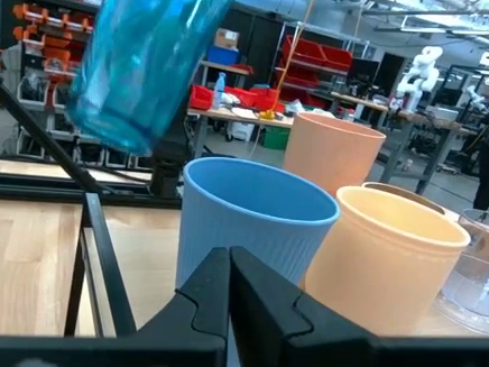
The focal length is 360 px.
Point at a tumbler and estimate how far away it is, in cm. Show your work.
Location: (145, 63)
Edges: (93, 31), (191, 81)
Apparent span = √((191 − 93)² + (81 − 31)²) = 110 px
True span ≈ 7.2 cm
Distance = focal length × true span / apparent span = 360 × 7.2 / 110 = 23.6 cm
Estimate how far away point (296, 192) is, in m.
0.213
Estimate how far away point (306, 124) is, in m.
0.295
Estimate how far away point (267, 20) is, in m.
4.740
